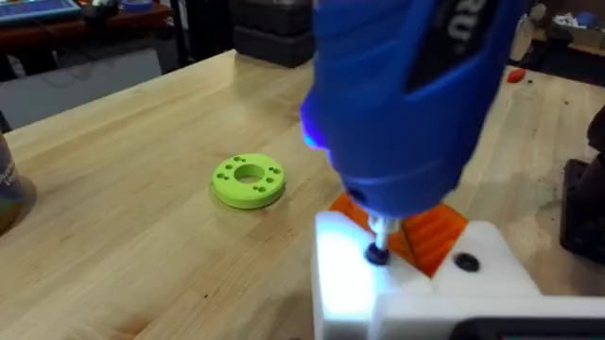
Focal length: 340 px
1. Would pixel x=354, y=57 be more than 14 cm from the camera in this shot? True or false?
false
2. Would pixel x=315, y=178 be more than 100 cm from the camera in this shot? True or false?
false
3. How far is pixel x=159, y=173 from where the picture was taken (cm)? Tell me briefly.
44.7 cm.
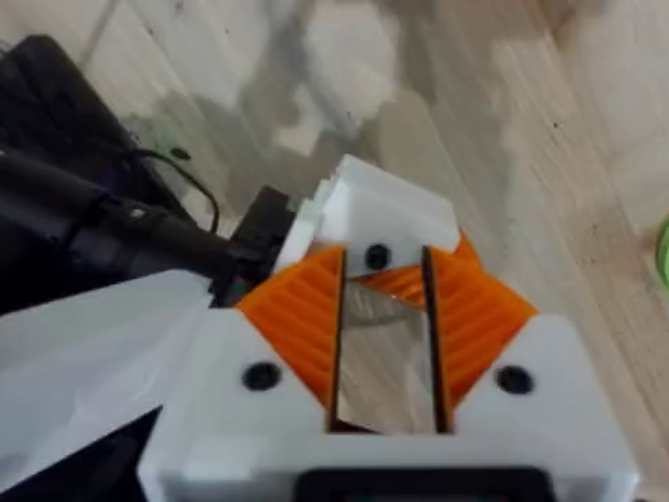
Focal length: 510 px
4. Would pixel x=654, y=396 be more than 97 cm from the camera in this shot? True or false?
false
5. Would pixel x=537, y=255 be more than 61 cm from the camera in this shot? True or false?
false
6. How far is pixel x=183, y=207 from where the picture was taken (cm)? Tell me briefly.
40.6 cm.
